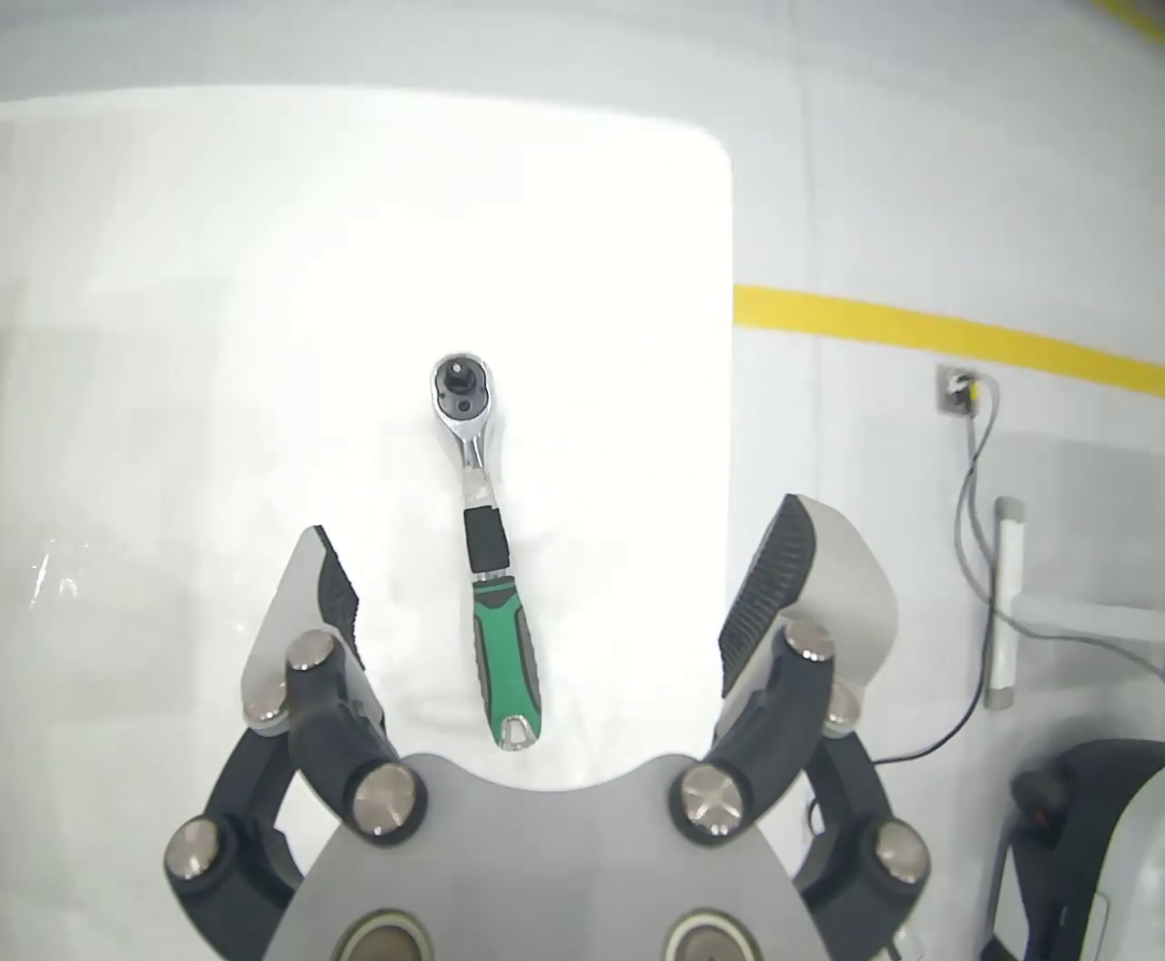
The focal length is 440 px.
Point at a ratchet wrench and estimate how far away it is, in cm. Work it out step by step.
Position in the image: (507, 672)
Endpoints: (456, 354), (518, 749)
Apparent size = sqrt((518 - 456)^2 + (749 - 354)^2) = 400 px
Real size ≈ 19.2 cm
Distance = focal length * real size / apparent size = 440 * 19.2 / 400 = 21.1 cm
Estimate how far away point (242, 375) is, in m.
0.224
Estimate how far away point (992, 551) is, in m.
0.938
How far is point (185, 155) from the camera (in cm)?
22.1
